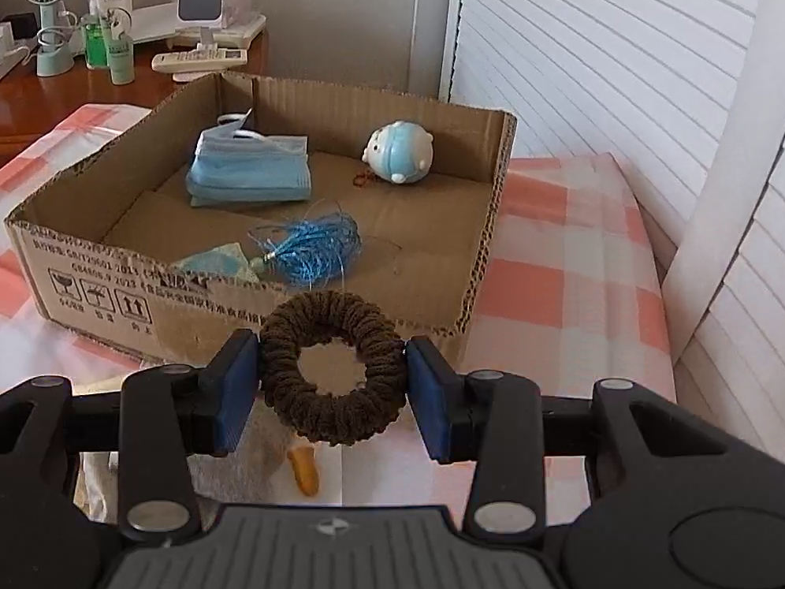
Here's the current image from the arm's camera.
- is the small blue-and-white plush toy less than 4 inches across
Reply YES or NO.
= YES
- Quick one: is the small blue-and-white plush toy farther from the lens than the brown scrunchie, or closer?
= farther
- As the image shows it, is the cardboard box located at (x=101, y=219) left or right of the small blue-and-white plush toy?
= left
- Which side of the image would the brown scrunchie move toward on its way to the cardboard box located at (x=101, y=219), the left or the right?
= left
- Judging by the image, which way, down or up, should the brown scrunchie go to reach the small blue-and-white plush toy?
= up
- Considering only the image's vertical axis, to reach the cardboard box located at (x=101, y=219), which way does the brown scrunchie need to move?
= up
